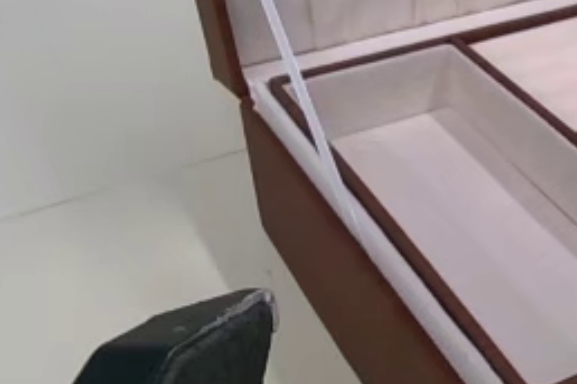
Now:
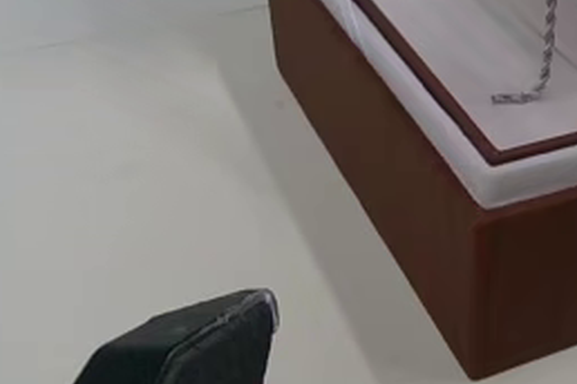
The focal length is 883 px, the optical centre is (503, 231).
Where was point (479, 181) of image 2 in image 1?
out of view
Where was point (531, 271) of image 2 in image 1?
out of view
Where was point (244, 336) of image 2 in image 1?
on the gripper
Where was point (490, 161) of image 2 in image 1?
out of view
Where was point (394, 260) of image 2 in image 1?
out of view
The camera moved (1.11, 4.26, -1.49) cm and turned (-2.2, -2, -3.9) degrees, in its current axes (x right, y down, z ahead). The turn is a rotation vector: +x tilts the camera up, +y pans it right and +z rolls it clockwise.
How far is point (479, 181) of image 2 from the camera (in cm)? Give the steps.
In image 1: out of view, so can't triangulate
Depth by eye ≈ 18.8 cm
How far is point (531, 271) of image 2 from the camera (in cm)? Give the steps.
In image 1: out of view, so can't triangulate
Depth by eye ≈ 20.1 cm
